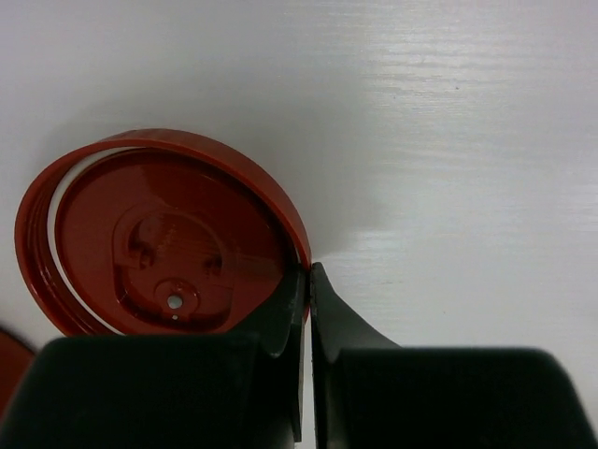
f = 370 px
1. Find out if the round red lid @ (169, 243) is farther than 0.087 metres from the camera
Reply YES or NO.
YES.
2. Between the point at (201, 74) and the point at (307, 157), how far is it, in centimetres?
Roughly 4.6 centimetres in a straight line.
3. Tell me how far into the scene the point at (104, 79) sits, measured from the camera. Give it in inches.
I'd say 4.9 inches.
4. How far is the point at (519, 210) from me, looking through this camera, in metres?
Maybe 0.141 metres.
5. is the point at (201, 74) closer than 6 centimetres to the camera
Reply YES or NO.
NO.
